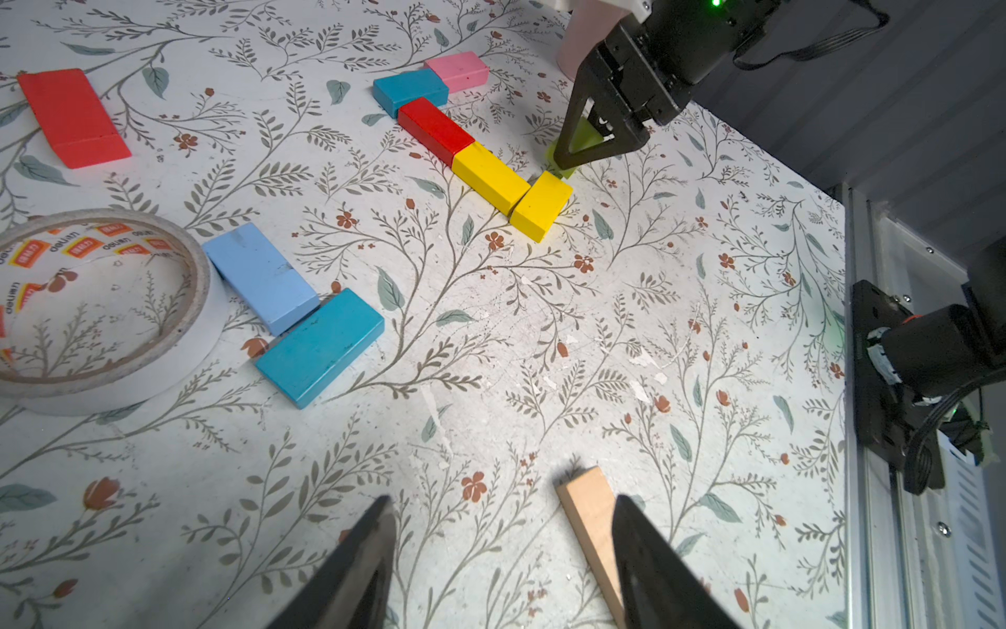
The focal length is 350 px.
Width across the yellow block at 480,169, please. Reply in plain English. To grasp the yellow block at 480,169, the gripper must open about 3.2 cm.
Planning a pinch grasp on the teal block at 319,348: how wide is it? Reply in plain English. The physical width of the teal block at 319,348 comes out to 3.2 cm.
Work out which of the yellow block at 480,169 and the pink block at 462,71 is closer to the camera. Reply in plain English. Between the yellow block at 480,169 and the pink block at 462,71, the one that comes first in depth is the yellow block.
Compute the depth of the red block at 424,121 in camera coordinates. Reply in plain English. In camera coordinates, the red block at 424,121 has a depth of 28.7 cm.
